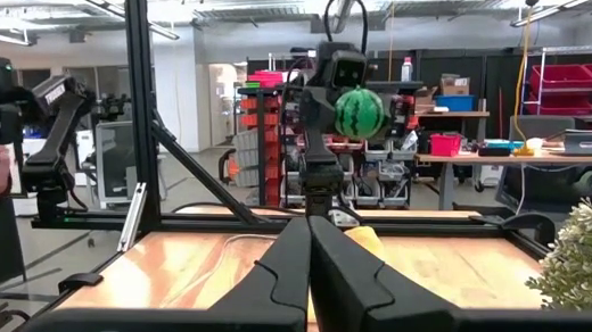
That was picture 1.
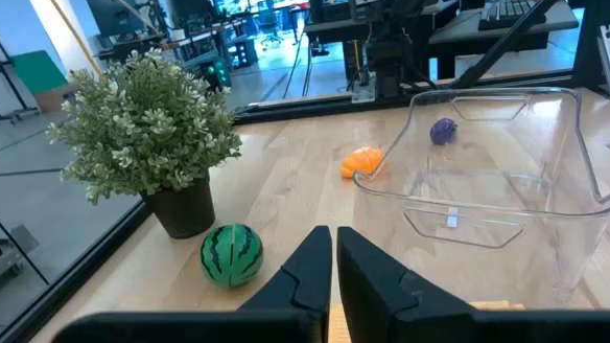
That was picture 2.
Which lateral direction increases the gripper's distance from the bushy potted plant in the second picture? right
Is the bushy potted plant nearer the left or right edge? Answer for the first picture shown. right
